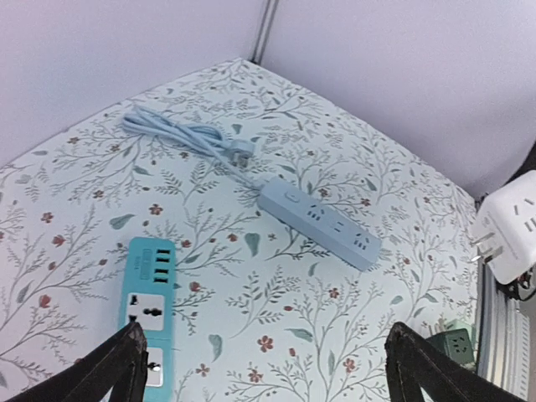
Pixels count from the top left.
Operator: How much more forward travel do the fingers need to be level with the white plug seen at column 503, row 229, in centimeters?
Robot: Roughly 5.6 centimeters ahead of the tips.
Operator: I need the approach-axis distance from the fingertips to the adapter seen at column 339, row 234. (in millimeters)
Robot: Around 232 millimeters to go.
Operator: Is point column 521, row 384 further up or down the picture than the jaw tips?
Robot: Point column 521, row 384 is further down in the picture.
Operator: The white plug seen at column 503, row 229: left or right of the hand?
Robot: Looks like right.
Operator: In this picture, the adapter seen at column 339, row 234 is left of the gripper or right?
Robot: Pretty sure it's right.
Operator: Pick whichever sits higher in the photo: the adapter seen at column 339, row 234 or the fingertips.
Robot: The adapter seen at column 339, row 234 is higher in the photo.
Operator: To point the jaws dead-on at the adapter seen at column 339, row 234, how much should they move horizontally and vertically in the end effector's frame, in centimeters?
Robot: Go 9.1 centimeters to the right and 10.1 centimeters down.
